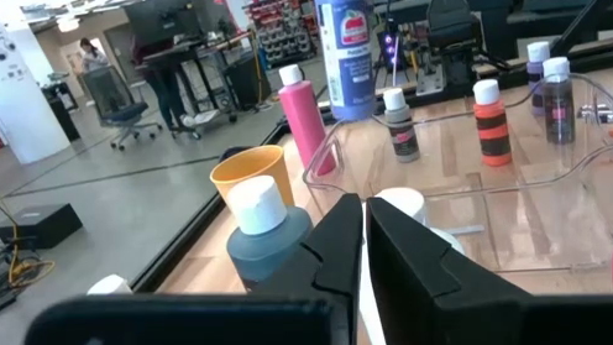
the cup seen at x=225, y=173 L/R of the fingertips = Left.
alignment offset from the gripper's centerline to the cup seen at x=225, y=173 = 0.121m left and 0.126m down.
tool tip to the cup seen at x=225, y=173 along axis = 0.303m.
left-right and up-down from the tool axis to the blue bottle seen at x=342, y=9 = 0.004m right and 0.045m up.
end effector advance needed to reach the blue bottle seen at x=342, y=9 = 0.271m.
